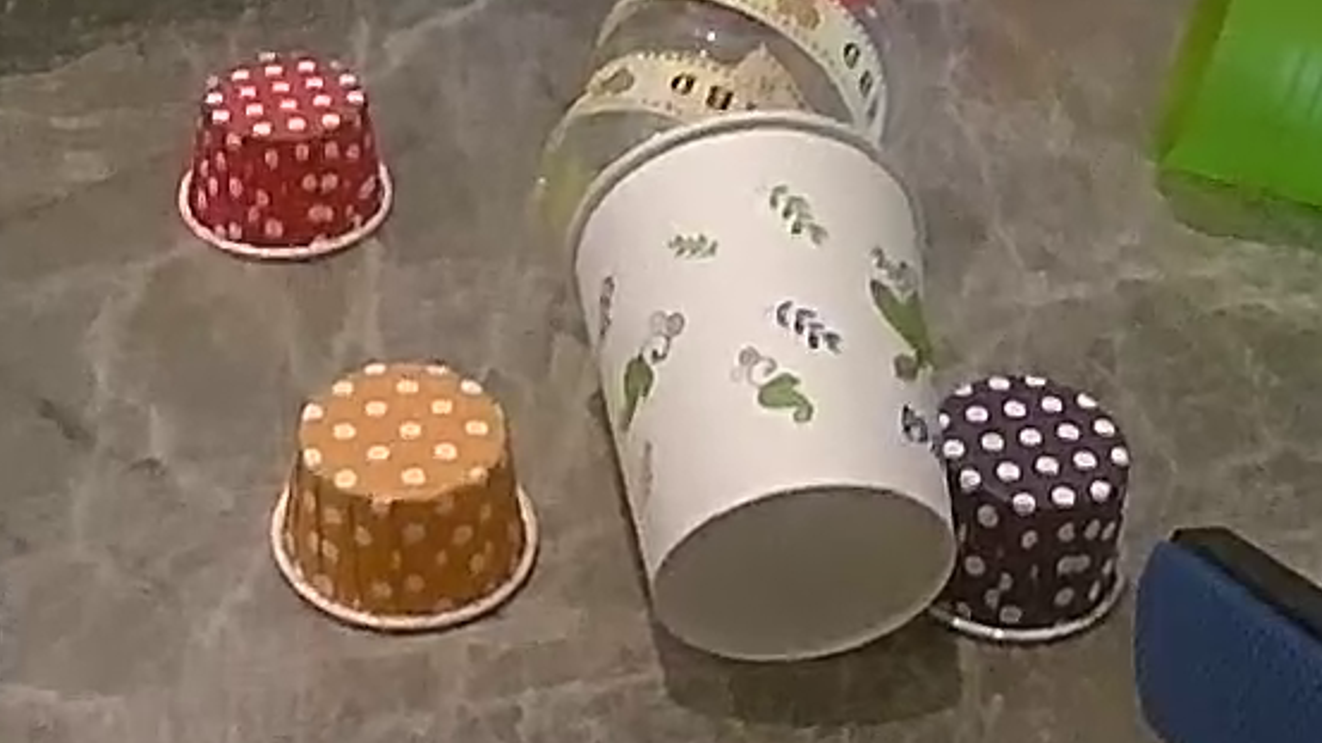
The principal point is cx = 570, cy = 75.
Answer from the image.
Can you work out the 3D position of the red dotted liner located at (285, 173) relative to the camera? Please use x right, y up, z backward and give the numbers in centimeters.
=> -6.0, -0.8, -39.1
